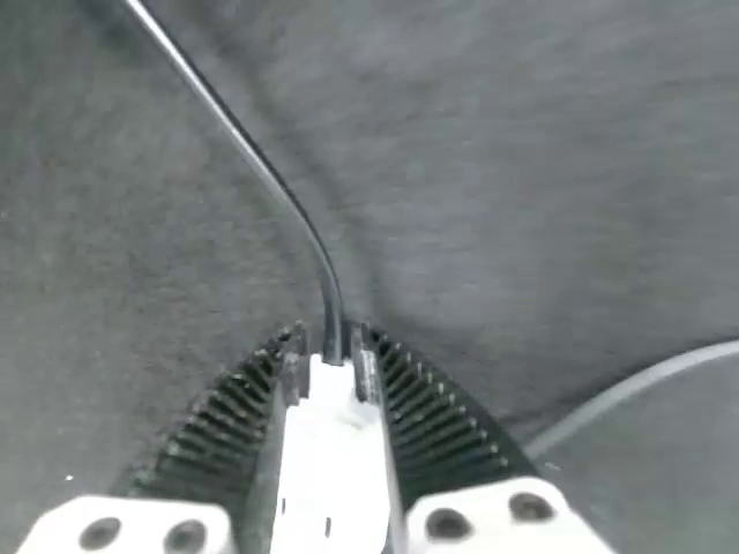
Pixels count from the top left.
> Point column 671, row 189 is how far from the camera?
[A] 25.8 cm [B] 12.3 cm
[B] 12.3 cm
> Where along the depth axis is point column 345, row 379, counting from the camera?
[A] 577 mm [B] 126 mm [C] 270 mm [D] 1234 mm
[B] 126 mm
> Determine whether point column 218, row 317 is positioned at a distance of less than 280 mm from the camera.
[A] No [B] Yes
[B] Yes
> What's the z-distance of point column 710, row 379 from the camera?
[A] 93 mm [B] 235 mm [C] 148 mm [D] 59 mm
[C] 148 mm
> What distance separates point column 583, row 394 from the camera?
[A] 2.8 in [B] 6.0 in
[B] 6.0 in
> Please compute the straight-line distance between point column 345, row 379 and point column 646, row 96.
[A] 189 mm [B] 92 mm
[B] 92 mm
